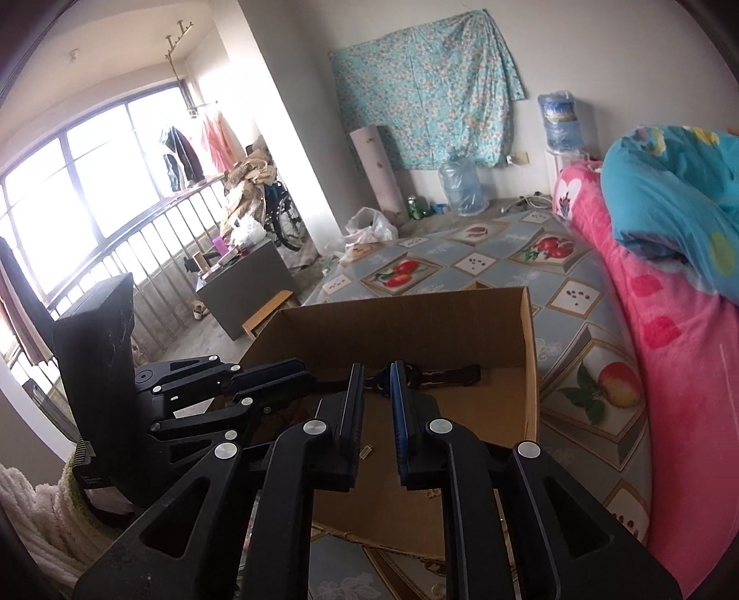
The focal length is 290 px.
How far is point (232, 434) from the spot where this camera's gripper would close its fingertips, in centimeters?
8.0

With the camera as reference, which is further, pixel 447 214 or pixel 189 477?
pixel 447 214

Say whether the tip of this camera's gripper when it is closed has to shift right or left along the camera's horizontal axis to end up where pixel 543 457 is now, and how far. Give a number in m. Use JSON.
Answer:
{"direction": "right", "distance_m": 0.045}

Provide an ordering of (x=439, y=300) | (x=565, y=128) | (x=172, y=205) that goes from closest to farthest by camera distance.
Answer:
(x=439, y=300), (x=565, y=128), (x=172, y=205)

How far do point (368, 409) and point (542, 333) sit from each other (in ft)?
0.77

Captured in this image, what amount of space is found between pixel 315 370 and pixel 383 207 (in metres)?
1.87

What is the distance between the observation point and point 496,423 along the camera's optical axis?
249 millimetres

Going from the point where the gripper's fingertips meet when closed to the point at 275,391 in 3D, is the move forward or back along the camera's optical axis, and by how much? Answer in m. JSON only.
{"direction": "forward", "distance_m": 0.031}

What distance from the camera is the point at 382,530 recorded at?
20.0 cm

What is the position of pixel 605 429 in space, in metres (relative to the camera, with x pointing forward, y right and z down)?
(0.174, 0.204, 0.113)

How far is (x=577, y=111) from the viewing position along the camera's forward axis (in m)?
1.19

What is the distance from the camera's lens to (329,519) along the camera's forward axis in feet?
0.73

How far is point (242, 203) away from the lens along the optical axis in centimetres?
185.1

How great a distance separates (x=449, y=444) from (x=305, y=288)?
178.3cm

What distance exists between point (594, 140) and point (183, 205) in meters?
3.37

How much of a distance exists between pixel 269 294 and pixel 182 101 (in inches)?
85.84

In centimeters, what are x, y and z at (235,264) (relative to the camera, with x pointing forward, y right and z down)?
(144.7, -80.2, -22.3)

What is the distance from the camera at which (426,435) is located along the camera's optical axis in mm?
76

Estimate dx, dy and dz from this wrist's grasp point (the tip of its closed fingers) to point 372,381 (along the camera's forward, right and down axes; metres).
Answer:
(0.219, -0.007, 0.061)

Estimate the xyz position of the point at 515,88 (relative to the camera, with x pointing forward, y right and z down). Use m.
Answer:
(1.301, 0.904, -1.415)

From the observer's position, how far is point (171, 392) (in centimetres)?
14.5

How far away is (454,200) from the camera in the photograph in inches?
72.72

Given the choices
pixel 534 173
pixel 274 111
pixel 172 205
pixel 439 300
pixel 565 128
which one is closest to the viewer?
pixel 439 300

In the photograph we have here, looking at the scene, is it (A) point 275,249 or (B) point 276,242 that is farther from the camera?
(B) point 276,242

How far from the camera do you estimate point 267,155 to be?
1948 millimetres

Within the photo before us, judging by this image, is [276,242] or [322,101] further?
[276,242]

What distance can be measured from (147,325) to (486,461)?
269.7 centimetres
